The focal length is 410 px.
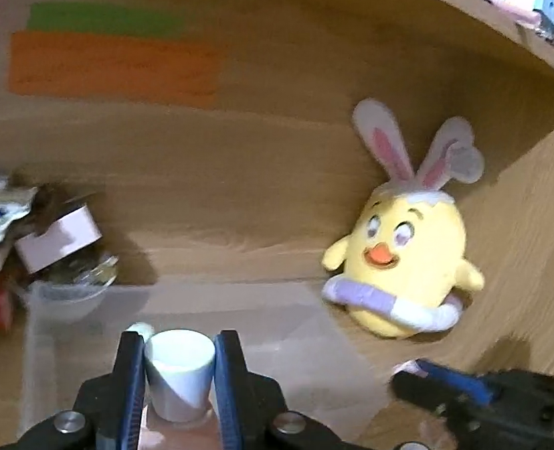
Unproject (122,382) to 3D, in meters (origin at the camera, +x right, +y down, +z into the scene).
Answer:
(-0.035, 0.038, 0.088)

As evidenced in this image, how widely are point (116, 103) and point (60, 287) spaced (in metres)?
0.186

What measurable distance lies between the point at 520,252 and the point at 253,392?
441 millimetres

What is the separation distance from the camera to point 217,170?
44.5 centimetres

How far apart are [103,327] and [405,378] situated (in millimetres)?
259

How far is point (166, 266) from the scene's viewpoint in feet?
1.544

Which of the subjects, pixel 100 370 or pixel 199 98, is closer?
pixel 100 370

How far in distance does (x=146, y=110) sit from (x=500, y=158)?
41.2 cm

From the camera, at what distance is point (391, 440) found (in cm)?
34.4

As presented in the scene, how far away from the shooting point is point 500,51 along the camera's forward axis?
330 millimetres

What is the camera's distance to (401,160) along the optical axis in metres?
0.486

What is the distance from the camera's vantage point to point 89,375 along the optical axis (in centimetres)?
31.4

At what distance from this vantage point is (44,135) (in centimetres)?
34.9

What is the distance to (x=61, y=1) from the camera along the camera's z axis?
0.983ft

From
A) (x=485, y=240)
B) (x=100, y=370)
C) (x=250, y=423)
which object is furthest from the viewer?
(x=485, y=240)

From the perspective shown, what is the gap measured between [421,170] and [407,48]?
0.152 metres

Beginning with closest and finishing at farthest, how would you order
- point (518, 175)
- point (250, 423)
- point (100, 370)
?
point (250, 423), point (100, 370), point (518, 175)

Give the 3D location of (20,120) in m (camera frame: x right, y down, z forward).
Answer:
(-0.241, -0.106, 0.330)

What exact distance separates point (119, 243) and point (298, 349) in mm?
227

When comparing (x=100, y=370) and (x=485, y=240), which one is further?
(x=485, y=240)

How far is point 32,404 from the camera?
7.79 inches

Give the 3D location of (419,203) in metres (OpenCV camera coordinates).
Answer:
(0.164, -0.024, 0.449)

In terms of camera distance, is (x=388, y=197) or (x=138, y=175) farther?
(x=388, y=197)
